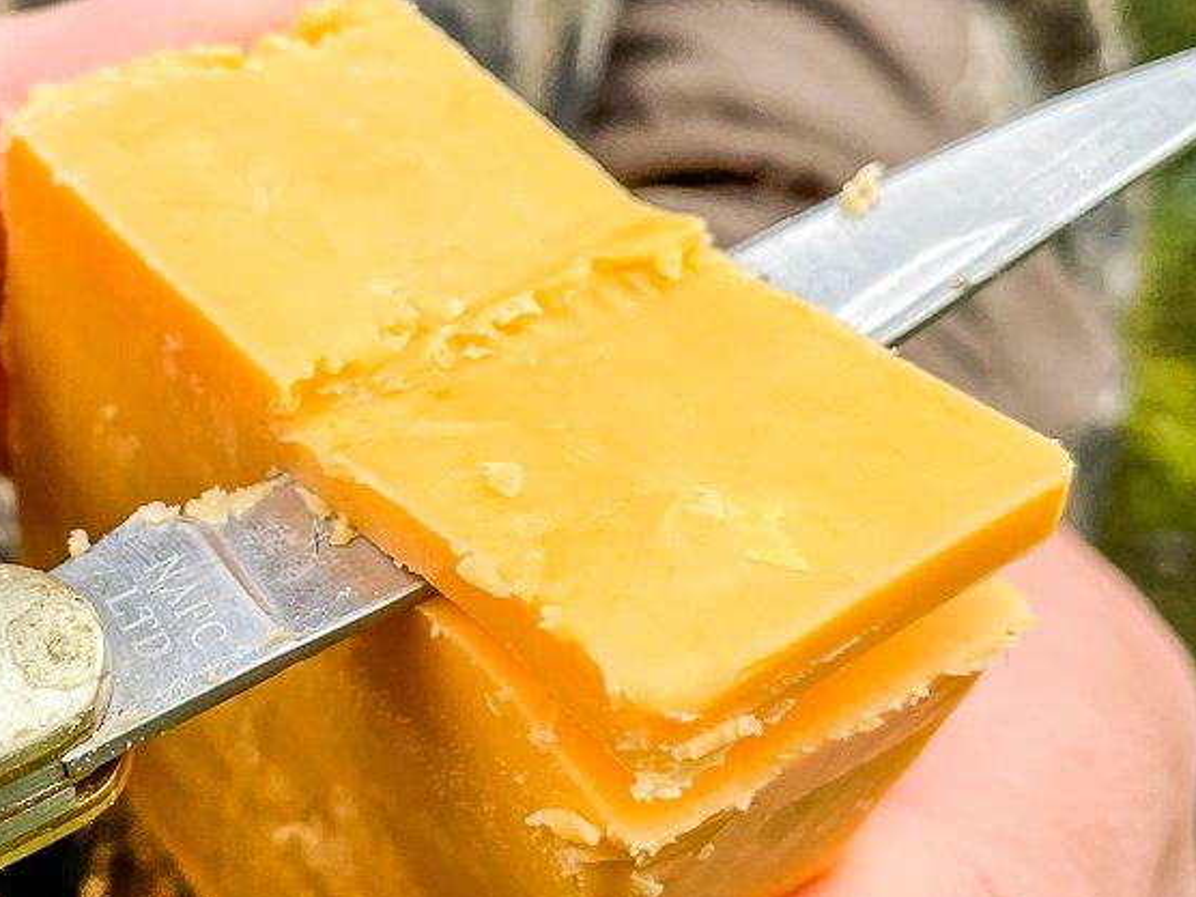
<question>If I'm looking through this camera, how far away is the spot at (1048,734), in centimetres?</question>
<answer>about 17.6 cm</answer>
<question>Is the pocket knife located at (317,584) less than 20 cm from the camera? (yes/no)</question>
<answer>yes</answer>
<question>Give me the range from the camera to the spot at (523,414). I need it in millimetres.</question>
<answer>about 134 mm</answer>
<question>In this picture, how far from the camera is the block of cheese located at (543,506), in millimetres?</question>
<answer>about 127 mm</answer>
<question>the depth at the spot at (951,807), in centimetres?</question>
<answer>about 16.7 cm</answer>
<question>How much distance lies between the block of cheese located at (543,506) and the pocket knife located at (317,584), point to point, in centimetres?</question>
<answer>about 1.4 cm</answer>
